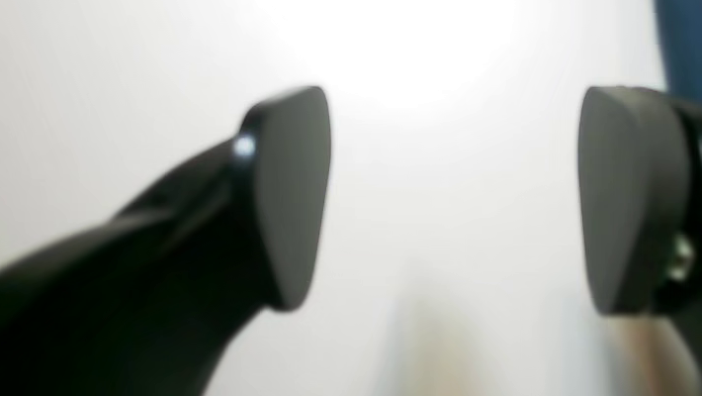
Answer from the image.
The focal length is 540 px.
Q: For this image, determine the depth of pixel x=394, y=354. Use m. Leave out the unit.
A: 0.184
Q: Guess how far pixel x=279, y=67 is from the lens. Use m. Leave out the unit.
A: 0.200
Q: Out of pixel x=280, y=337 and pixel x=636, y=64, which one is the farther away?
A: pixel x=280, y=337
